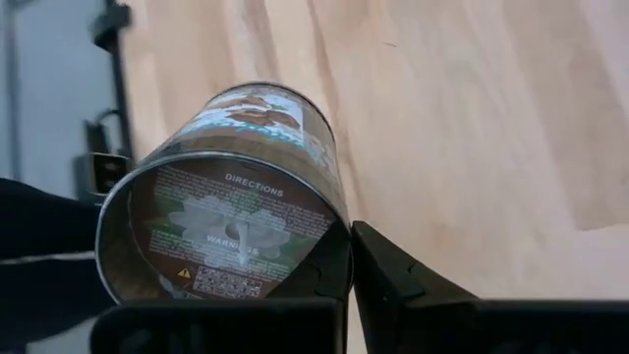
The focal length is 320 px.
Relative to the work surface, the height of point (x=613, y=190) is 0.000 meters.
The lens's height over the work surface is 0.268 meters.
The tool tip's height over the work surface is 0.160 meters.
